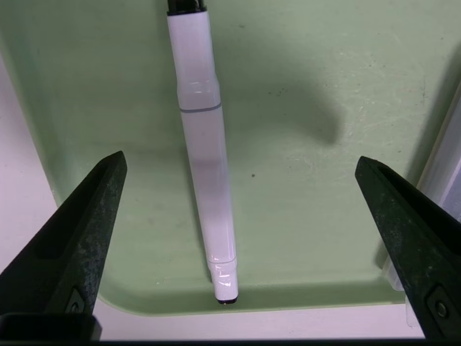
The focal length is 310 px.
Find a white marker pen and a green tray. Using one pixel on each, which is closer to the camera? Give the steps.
White marker pen: pixel (188, 15), depth ~ 9.8 cm
Green tray: pixel (339, 70), depth ~ 12.3 cm
Comparison: 9.8 < 12.3
Closer: white marker pen
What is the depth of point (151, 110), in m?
0.128
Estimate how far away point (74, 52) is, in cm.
11.6
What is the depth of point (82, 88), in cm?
12.3
